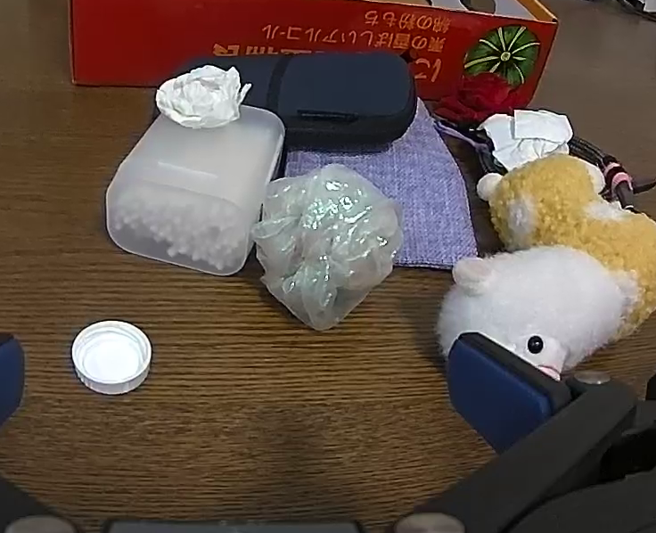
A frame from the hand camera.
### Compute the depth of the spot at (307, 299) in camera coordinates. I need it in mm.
I'd estimate 268 millimeters.

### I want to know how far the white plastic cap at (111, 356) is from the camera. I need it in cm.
Roughly 24.5 centimeters from the viewpoint.

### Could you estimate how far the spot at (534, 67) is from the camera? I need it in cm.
Somewhere near 45.4 centimeters.

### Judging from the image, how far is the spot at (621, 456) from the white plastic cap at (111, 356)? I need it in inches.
Around 7.8 inches.

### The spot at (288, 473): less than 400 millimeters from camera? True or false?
True

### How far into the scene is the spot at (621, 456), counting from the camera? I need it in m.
Roughly 0.092 meters from the viewpoint.

